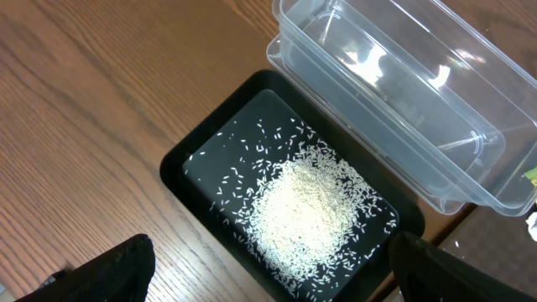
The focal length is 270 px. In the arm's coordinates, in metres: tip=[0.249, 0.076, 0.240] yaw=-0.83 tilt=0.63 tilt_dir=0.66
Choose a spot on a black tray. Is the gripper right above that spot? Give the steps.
Black tray: pixel (189, 187)
Going straight down, the gripper lands at: (257, 212)
Gap right in the image ~ -0.085 m
Gap up in the image ~ 0.029 m
Image right, in the arm's axes = (cos(yaw), sin(yaw)) = (cos(-0.83), sin(-0.83)) = (0.675, -0.738)
Image up, in the arm's axes = (-sin(yaw), cos(yaw)) = (0.738, 0.675)
Move = gap right * image right + gap up * image up = -0.085 * (0.675, -0.738) + 0.029 * (0.738, 0.675) = (-0.036, 0.082) m
Target = tip + move = (0.249, 0.076) + (-0.036, 0.082) = (0.213, 0.158) m
Distance to move = sqrt((-0.036)**2 + 0.082**2) = 0.090 m
Lined up (within 0.02 m)? 0.090 >= 0.02, so no
